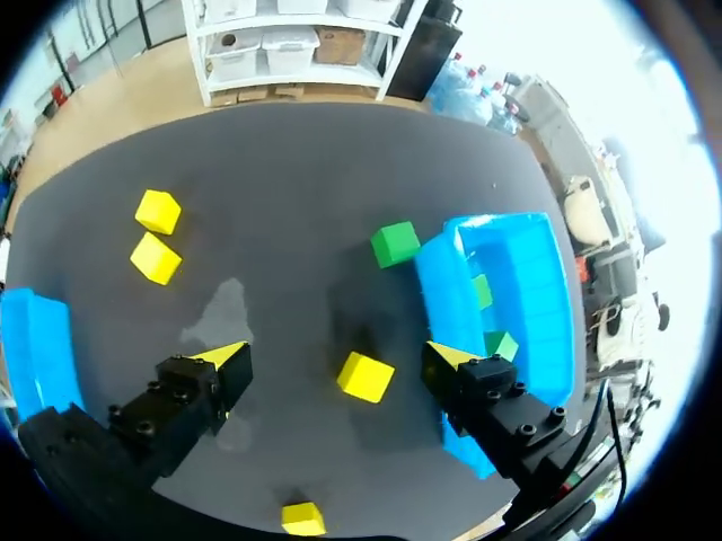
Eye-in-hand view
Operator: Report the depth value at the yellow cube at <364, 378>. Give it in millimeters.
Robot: 158 millimetres.
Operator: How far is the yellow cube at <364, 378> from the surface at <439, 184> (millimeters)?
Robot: The distance is about 225 millimetres.
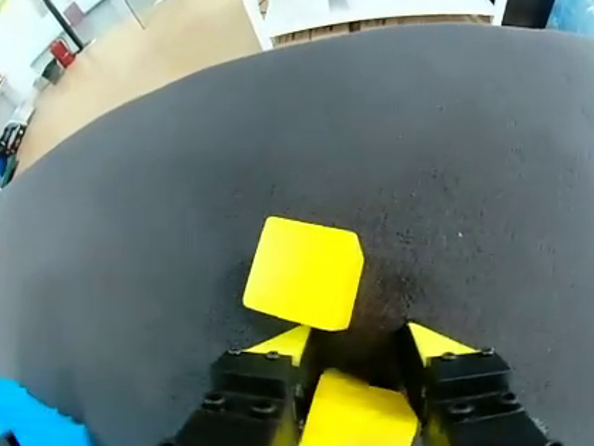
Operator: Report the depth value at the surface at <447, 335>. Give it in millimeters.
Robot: 94 millimetres.
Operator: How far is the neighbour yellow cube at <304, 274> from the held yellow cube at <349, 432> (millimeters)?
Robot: The distance is about 53 millimetres.
